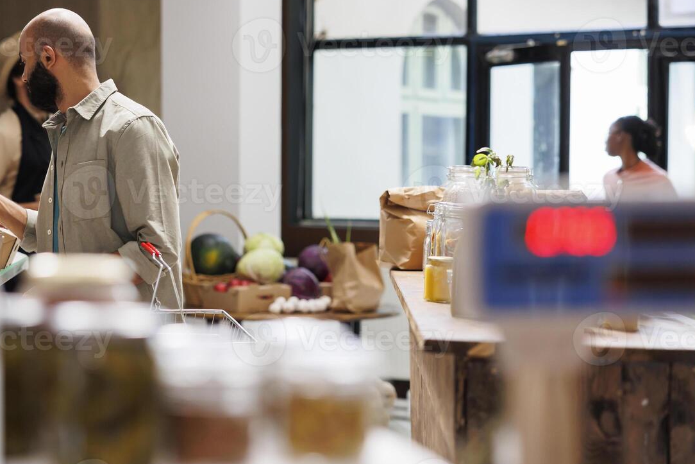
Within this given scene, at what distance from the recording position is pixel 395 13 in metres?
5.72

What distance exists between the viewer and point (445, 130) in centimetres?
576

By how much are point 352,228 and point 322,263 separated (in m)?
0.93

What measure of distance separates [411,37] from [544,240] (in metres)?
5.08

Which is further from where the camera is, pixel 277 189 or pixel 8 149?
pixel 277 189

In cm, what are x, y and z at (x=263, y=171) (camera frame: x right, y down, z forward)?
(-43, -31, 515)

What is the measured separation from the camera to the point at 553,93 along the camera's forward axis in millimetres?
5368

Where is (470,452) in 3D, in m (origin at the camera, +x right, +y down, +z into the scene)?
(0.22, 0.40, 1.85)

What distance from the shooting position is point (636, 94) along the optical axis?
209 inches

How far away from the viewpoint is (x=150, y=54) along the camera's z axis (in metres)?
5.52

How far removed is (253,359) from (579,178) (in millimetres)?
4507

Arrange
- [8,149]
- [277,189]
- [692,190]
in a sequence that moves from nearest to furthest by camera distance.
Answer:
1. [692,190]
2. [8,149]
3. [277,189]

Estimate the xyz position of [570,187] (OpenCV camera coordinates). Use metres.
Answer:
(0.39, -0.08, 1.76)

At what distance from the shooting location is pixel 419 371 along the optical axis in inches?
101

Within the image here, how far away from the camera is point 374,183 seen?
19.3 ft

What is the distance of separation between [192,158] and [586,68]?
2119 mm

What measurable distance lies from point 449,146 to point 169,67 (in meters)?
1.68

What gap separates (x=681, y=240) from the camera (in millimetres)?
765

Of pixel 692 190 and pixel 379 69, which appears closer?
pixel 692 190

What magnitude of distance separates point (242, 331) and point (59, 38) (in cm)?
115

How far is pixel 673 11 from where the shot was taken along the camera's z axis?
5.26 m

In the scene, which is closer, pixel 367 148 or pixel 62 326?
pixel 62 326

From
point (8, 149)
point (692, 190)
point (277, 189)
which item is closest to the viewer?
point (692, 190)
